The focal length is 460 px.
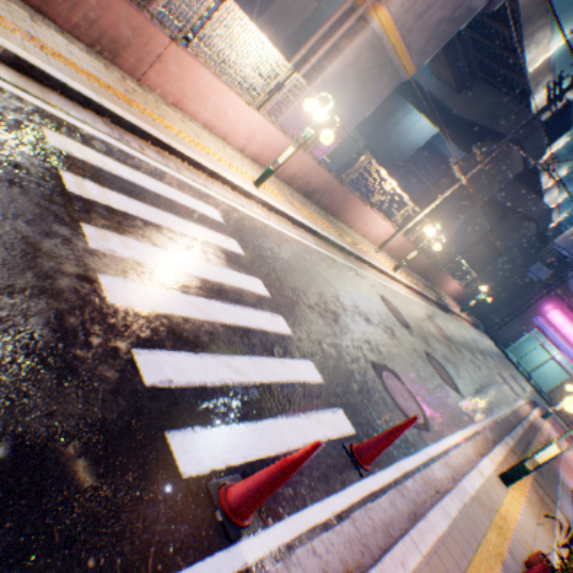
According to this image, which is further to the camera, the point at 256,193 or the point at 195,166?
the point at 256,193

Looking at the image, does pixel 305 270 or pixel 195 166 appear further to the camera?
pixel 305 270

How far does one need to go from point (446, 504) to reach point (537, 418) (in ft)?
59.5

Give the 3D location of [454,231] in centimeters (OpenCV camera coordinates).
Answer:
(2463, -839, 6942)

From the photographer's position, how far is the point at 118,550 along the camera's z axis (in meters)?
2.54

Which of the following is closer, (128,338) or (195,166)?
(128,338)

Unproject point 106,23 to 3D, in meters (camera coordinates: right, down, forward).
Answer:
(-2.97, -4.34, 7.21)

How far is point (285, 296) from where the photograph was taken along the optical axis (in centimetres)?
735

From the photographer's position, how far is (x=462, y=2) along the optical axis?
13294mm

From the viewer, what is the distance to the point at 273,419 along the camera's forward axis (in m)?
4.64

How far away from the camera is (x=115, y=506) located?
269cm

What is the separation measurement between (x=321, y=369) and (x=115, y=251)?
10.8 ft

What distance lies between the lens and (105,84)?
22.4ft

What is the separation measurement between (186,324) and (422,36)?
42.6 ft

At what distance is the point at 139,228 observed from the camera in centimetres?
512

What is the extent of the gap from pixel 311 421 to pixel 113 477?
109 inches

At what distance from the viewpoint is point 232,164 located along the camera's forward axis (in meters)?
9.81

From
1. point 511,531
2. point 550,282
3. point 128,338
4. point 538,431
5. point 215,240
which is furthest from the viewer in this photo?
point 550,282

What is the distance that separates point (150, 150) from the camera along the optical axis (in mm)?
7061

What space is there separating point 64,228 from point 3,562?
2.70m

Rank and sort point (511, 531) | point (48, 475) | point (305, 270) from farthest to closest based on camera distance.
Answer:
point (305, 270) → point (511, 531) → point (48, 475)

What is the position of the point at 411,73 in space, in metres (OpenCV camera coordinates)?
(3.97, -6.88, 14.65)

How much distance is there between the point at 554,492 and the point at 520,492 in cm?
382
